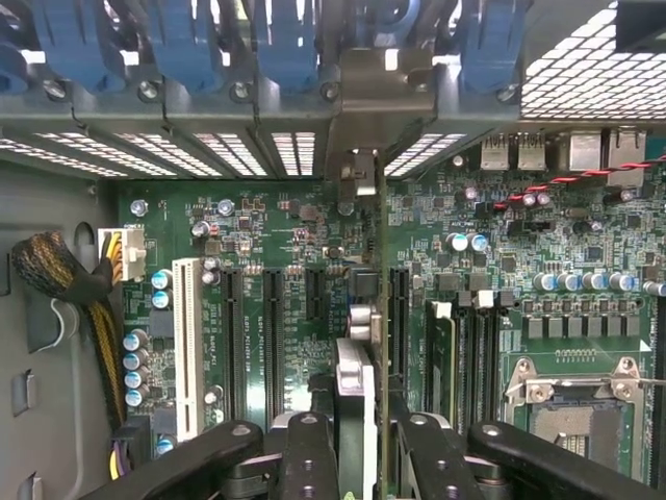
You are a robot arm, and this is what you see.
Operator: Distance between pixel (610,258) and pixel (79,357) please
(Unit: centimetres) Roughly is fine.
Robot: 26
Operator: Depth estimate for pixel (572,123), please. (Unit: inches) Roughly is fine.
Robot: 7
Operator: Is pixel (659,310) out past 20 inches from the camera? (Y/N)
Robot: N
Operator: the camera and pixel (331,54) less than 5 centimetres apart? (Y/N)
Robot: N
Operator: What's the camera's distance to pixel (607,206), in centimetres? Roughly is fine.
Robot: 21
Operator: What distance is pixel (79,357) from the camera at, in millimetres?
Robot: 176
